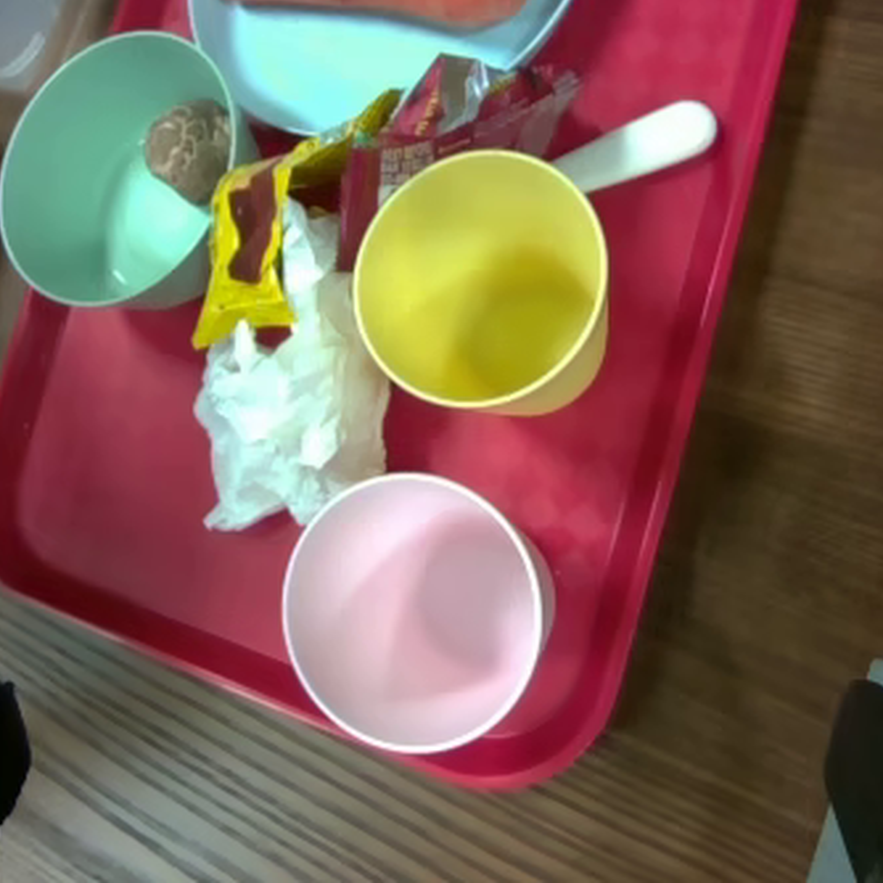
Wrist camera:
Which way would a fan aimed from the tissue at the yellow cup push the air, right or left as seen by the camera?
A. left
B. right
B
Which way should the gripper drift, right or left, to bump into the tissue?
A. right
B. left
B
